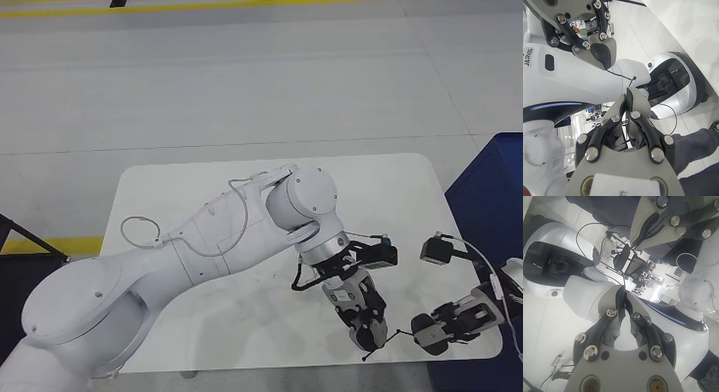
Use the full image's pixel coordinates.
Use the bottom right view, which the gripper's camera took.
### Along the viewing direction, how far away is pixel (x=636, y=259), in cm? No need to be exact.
~200 centimeters.

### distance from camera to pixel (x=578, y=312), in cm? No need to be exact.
~41 centimeters.

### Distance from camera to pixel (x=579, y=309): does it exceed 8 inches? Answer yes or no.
Yes.

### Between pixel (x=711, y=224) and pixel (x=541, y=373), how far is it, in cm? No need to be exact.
~303 centimeters.

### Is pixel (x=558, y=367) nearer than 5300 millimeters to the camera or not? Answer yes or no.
Yes.

